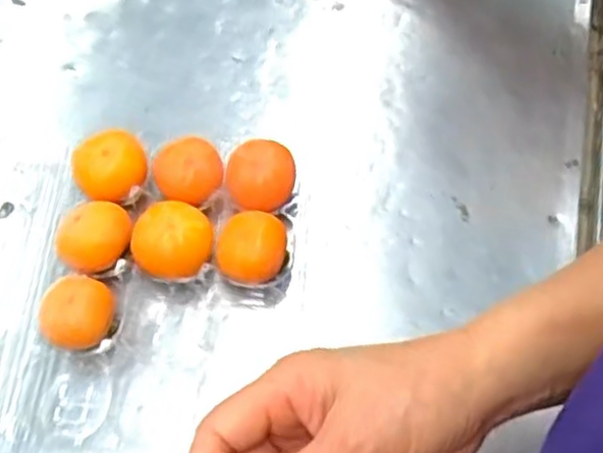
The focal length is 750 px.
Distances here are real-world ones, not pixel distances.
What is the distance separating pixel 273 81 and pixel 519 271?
0.23 meters

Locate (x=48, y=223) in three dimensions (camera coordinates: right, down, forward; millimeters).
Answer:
(-177, -2, 519)

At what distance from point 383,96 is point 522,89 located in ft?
0.35

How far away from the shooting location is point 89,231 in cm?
48.0

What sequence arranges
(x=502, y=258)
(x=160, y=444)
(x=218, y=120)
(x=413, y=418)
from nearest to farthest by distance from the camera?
(x=413, y=418) → (x=160, y=444) → (x=502, y=258) → (x=218, y=120)

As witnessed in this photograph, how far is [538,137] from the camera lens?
21.87 inches

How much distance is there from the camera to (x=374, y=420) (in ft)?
0.97

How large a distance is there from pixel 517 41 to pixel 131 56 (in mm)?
306

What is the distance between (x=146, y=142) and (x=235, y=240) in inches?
4.60

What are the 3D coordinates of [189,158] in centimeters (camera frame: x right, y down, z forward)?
(-7.5, -4.6, 50.1)

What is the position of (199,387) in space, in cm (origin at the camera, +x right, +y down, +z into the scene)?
(-6.6, 10.3, 47.7)

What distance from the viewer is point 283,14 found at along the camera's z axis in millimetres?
607

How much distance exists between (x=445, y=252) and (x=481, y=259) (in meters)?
0.03

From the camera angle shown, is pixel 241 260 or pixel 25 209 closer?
pixel 241 260

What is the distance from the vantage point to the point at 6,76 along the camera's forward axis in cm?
58.5

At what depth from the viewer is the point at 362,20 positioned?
60.5 centimetres

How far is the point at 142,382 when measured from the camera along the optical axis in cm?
47.9

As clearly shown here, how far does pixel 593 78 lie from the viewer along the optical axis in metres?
0.57

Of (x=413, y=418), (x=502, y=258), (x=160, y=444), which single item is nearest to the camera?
(x=413, y=418)

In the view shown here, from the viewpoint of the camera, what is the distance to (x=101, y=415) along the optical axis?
0.47m

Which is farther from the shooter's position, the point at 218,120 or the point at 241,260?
the point at 218,120

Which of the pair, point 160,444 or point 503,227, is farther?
point 503,227

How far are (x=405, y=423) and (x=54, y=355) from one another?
0.879 feet
